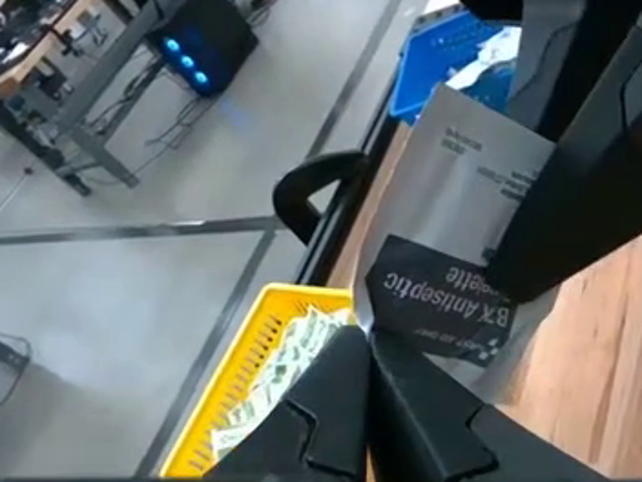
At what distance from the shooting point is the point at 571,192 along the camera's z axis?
0.335ft

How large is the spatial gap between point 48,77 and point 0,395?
1.61 metres

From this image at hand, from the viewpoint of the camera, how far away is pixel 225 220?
8.003 feet

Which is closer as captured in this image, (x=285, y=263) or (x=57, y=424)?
(x=285, y=263)

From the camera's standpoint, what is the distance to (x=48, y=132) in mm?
3224

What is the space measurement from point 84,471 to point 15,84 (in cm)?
181.5

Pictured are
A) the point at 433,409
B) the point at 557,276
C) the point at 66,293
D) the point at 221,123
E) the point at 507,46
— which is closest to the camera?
the point at 433,409

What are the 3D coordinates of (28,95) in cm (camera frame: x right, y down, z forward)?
(-141.9, -70.2, 286.7)

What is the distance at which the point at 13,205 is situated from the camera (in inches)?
165.59

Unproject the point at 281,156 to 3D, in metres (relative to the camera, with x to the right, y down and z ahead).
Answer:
(-0.166, -0.359, 2.518)

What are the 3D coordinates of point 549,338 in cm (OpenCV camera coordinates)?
(13.3, 5.7, 34.0)

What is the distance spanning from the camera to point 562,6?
0.12m

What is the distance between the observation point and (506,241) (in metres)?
0.11

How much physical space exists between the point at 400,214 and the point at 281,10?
3.87 metres

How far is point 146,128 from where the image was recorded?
11.801ft

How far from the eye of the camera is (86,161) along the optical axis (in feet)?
10.98

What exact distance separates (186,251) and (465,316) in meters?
2.43

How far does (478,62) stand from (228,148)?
2.48 metres

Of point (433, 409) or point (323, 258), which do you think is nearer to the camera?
point (433, 409)

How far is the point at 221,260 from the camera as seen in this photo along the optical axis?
7.414 feet

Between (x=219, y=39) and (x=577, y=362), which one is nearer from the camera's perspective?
(x=577, y=362)

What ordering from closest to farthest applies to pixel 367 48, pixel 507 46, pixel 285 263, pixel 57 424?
pixel 507 46
pixel 285 263
pixel 57 424
pixel 367 48

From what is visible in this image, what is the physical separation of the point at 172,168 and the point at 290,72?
794 millimetres
